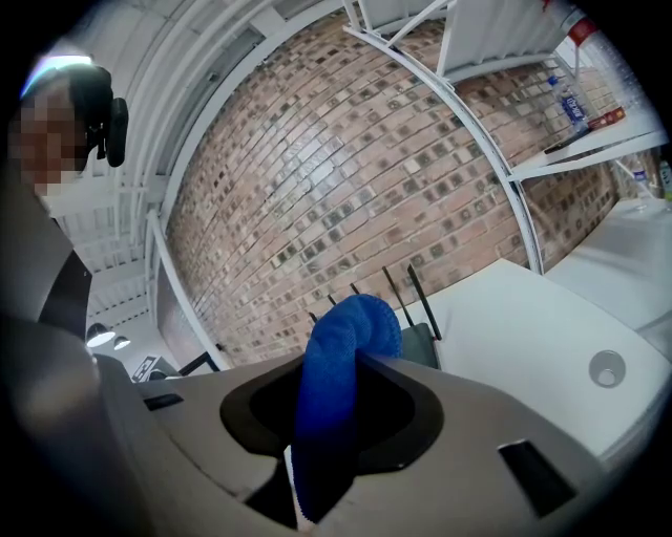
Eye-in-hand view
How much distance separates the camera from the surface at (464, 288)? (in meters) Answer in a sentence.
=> From the viewpoint of this photo, the surface at (464, 288) is 0.477 meters away.
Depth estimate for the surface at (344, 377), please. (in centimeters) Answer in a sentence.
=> From where the picture was taken, the surface at (344, 377) is about 8.3 centimeters away.
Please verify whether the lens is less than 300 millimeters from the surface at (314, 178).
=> no
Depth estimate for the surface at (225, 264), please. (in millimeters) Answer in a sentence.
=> From the viewpoint of this photo, the surface at (225, 264) is 986 millimeters away.
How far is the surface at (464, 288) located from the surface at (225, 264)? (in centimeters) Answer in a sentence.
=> The Euclidean distance from the surface at (464, 288) to the surface at (225, 264) measures 135.1 centimeters.
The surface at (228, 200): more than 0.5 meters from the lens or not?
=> yes
